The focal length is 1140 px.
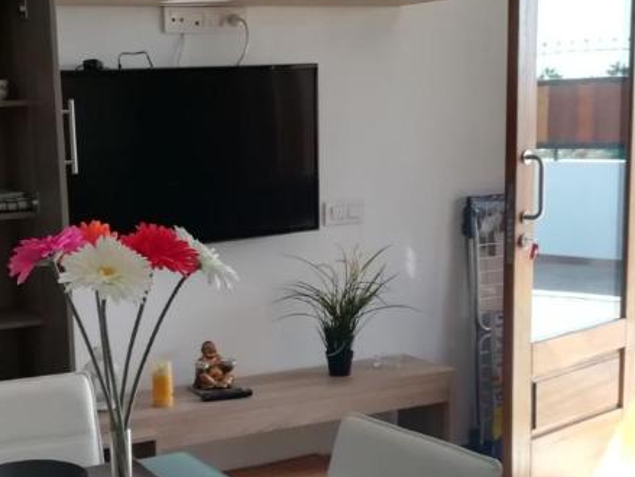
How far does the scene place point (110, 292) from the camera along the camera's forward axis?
1.57 metres

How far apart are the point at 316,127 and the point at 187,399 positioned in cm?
112

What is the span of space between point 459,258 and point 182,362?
1312 millimetres

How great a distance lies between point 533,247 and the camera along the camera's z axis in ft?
13.9

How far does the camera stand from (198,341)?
4.07 metres

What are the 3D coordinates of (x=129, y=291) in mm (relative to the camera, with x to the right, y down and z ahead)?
(-268, 75, 1602)

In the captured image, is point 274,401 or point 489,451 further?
point 489,451

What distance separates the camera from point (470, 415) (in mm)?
4787

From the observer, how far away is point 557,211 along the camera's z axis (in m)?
4.52

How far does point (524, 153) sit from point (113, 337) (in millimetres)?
1593

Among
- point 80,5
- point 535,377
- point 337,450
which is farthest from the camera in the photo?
point 535,377

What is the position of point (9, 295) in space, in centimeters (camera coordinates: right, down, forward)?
(-100, 18, 359)

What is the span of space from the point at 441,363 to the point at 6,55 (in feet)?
7.08

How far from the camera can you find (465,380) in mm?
4785

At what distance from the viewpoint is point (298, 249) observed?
169 inches

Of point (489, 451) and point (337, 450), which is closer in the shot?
point (337, 450)

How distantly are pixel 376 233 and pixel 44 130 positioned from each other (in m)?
1.62

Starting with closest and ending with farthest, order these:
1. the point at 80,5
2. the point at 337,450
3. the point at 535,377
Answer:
the point at 337,450 → the point at 80,5 → the point at 535,377

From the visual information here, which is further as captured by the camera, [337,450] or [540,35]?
[540,35]

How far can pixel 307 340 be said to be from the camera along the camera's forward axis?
4.35 meters

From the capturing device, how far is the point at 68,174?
3.55m

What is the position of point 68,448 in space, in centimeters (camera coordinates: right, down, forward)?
(-58, 49, 257)

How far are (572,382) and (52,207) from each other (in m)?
2.24
